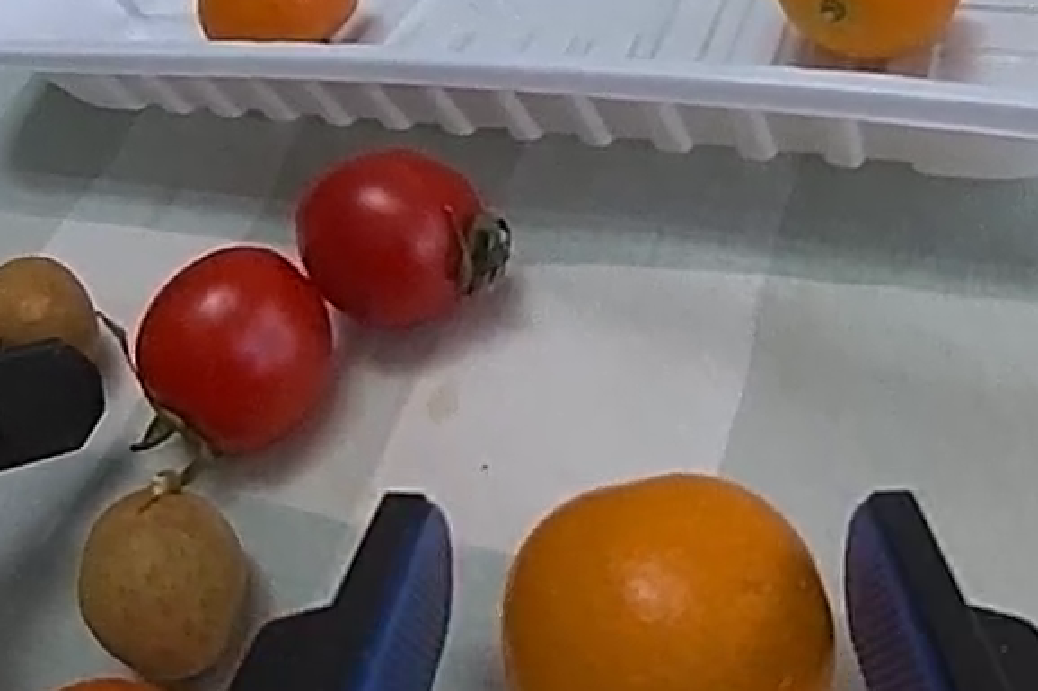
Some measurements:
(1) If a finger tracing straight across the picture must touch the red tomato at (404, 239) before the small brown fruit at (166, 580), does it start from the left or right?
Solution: right
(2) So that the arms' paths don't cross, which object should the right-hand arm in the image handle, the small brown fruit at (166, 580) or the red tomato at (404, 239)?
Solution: the red tomato
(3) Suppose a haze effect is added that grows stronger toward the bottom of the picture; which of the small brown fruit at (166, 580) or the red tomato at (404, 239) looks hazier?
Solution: the small brown fruit
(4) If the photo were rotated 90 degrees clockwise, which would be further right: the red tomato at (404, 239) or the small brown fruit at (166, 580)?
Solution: the red tomato
